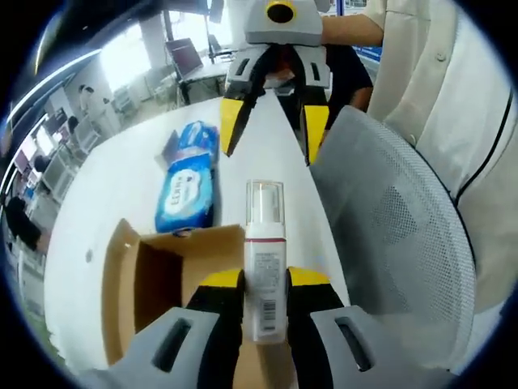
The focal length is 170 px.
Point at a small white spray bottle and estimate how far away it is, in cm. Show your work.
Position in the image: (265, 235)
Endpoints: (244, 261), (286, 261)
Span in the image = 286 - 244 = 42 px
Actual span ~ 2.6 cm
Distance from the camera = focal length * actual span / span in the image = 170 * 2.6 / 42 = 10.5 cm
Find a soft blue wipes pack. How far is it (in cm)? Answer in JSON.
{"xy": [184, 207], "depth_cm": 27.5}
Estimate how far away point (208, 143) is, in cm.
38.6
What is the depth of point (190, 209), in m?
0.272
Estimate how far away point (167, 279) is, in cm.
21.2
